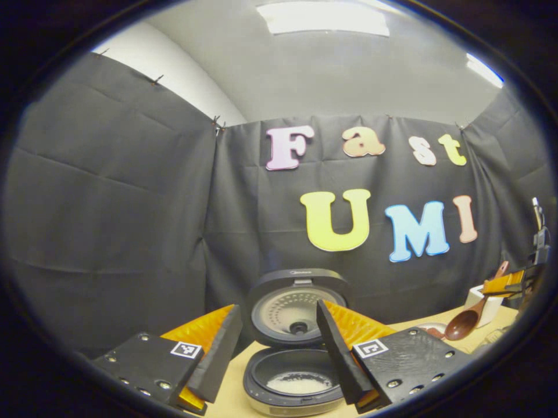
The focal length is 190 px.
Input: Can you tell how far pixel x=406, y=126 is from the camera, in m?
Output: Approx. 1.013 meters
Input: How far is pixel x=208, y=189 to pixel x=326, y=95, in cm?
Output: Approx. 252.9 centimeters
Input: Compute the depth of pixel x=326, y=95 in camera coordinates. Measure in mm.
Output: Approx. 2325 millimeters
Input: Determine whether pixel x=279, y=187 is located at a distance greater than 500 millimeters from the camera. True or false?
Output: True
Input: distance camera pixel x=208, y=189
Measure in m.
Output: Approx. 1.121 meters
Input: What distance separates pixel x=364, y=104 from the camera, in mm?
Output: Approx. 2319 millimeters
